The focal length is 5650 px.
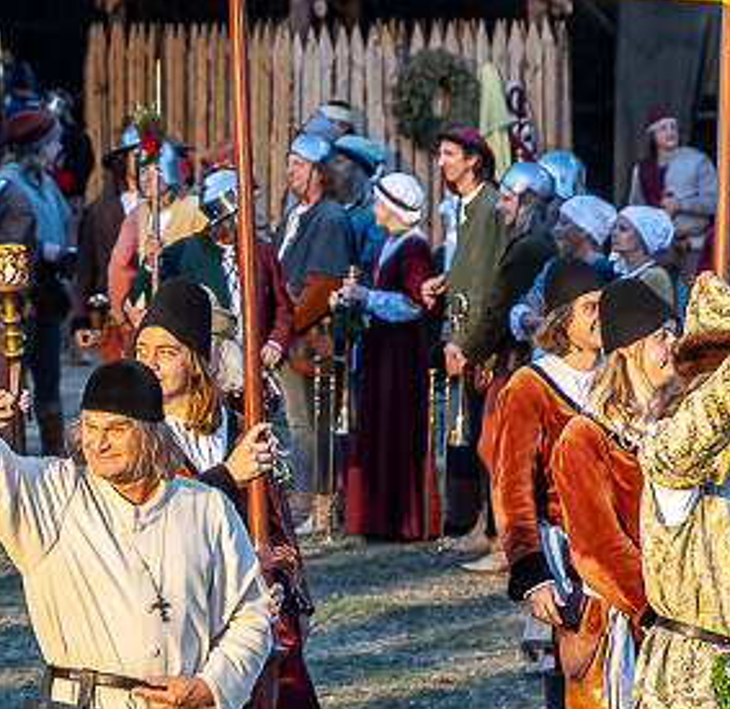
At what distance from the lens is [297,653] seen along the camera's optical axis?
52.9 feet

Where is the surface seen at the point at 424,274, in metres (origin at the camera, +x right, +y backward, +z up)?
(0.29, -28.09, 0.40)

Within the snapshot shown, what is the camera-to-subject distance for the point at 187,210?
93.7 feet

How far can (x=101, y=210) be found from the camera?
102 feet

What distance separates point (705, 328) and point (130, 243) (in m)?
17.2

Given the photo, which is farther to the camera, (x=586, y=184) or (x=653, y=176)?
(x=586, y=184)

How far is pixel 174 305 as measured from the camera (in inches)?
563

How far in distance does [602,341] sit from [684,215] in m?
16.1

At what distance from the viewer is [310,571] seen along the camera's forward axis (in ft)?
90.2

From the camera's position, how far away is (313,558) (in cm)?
2821

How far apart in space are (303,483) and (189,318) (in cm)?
1536

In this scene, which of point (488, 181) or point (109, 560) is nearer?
point (109, 560)

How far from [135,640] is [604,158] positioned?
3687 centimetres

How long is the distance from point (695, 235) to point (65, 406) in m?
8.27

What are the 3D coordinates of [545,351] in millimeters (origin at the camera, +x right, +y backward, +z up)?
(512, -16061, 7)

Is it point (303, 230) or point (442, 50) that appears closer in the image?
point (303, 230)

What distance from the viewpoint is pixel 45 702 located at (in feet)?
40.5

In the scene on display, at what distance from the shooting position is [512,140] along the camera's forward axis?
128ft

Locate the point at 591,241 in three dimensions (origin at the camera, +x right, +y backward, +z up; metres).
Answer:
(1.07, -26.65, 0.53)

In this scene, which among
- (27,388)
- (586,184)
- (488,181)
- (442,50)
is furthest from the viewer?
(586,184)

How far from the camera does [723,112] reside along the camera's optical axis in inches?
573

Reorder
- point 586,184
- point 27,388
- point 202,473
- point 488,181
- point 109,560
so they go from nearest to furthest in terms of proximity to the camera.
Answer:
point 109,560 → point 202,473 → point 488,181 → point 27,388 → point 586,184

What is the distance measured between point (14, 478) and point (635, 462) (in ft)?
7.72
